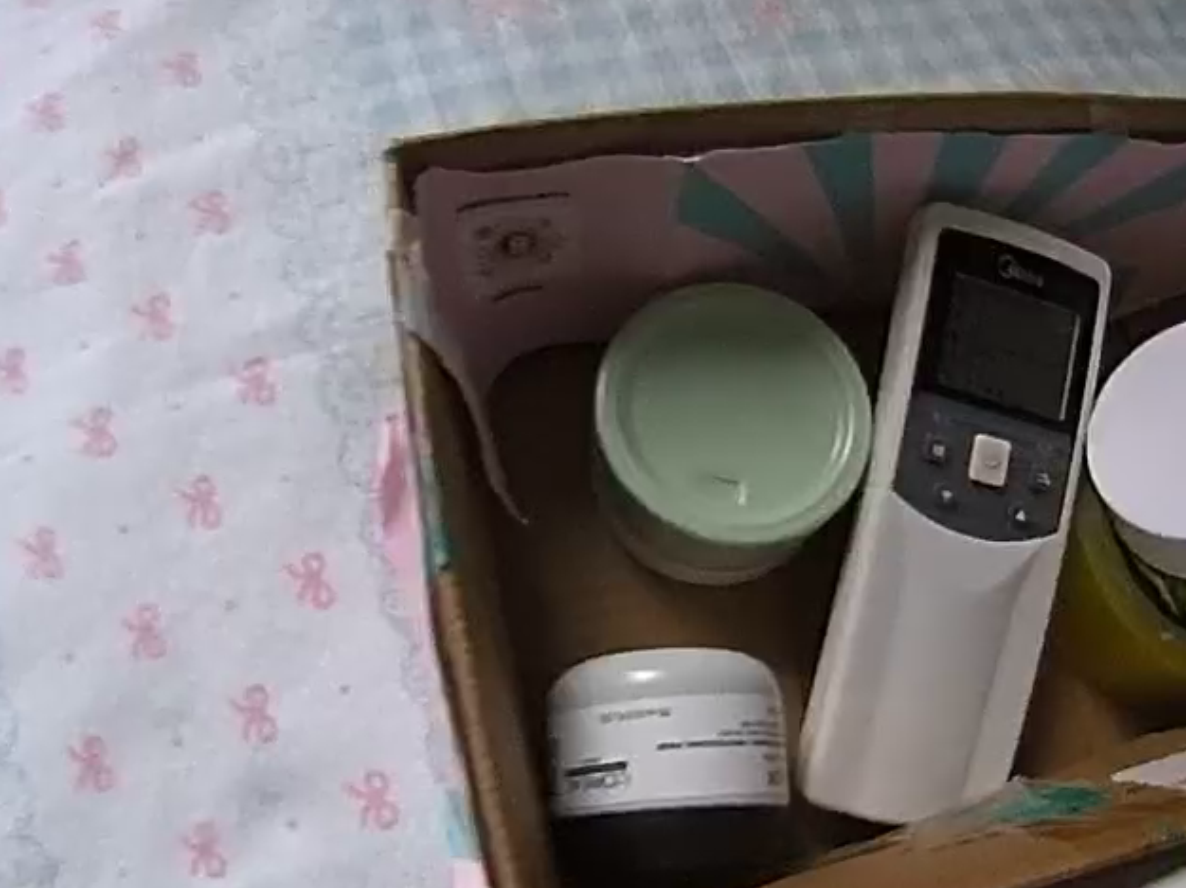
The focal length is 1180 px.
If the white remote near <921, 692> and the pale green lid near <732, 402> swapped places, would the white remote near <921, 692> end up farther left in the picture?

yes

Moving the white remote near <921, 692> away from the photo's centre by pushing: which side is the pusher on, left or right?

left

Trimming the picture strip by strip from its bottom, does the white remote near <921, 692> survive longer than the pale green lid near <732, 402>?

no

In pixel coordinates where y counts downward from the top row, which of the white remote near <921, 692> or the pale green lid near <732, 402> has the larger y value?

the white remote

